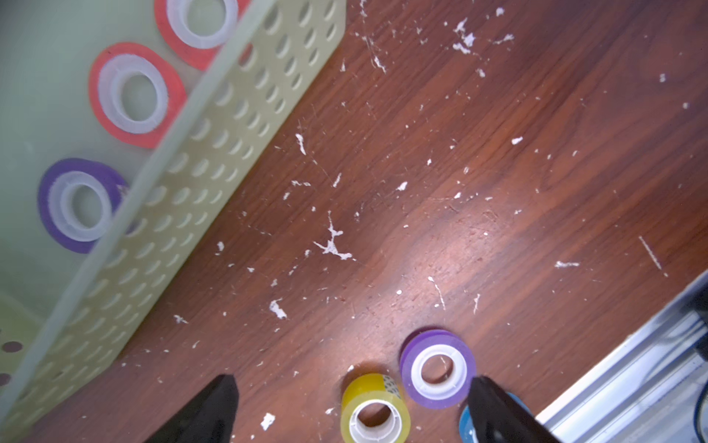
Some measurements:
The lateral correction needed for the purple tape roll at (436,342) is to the right.
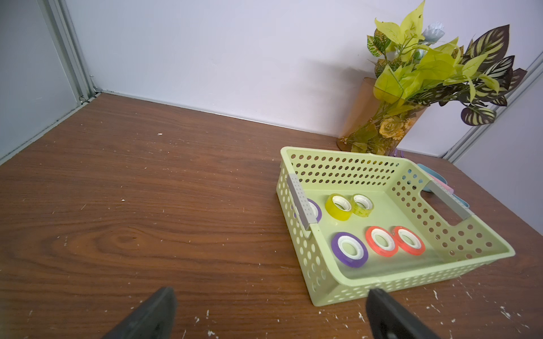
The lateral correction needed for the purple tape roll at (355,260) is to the right.
